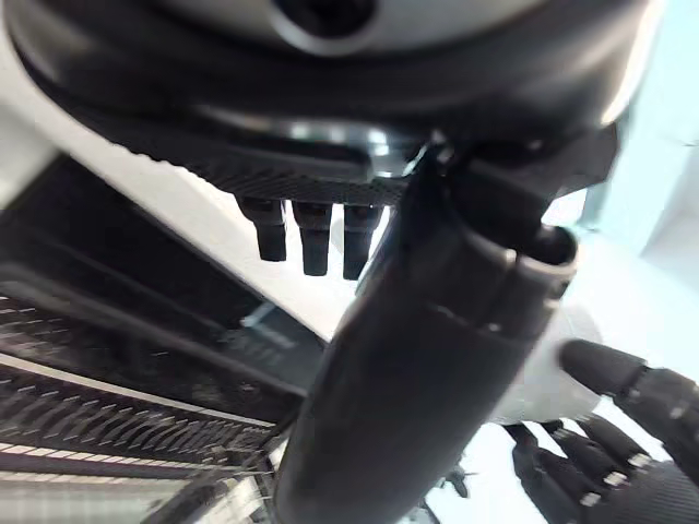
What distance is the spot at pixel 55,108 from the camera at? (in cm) The camera is 18.5cm from the spot at pixel 55,108.
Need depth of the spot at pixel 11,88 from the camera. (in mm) Close to 171mm.
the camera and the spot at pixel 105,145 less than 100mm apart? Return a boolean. false
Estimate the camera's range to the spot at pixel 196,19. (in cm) It's about 3.9cm away.
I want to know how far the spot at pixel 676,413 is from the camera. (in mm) About 126mm.
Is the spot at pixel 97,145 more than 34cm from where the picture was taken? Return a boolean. false
